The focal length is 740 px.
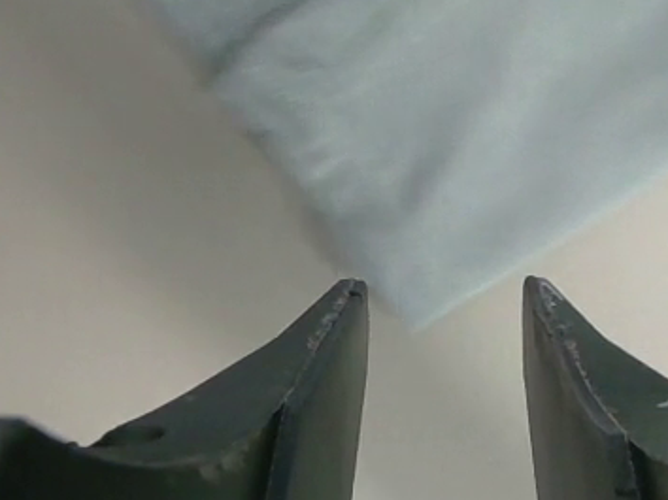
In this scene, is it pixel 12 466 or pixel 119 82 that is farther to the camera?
pixel 119 82

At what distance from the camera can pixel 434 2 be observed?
215 millimetres

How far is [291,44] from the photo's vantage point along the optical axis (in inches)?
8.82

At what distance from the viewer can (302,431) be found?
8.8 cm

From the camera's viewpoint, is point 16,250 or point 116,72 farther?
point 16,250

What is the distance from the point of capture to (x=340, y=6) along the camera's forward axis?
0.715ft

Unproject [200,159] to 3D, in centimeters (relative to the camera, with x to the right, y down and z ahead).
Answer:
(-4.2, -2.9, 24.3)

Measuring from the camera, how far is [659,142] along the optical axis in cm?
22.9

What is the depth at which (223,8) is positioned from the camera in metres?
0.221

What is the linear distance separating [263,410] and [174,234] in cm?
17.8

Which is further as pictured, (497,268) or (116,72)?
(497,268)

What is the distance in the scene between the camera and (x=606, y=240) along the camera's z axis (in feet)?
0.807

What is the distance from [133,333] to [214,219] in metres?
0.055

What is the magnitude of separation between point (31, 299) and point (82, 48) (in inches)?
3.62

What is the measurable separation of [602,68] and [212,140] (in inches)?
4.95

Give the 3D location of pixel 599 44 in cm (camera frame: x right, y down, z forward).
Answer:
(8.2, -6.4, 21.7)

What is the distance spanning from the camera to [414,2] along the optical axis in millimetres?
215

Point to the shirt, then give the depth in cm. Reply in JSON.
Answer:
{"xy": [580, 33], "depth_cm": 21.6}
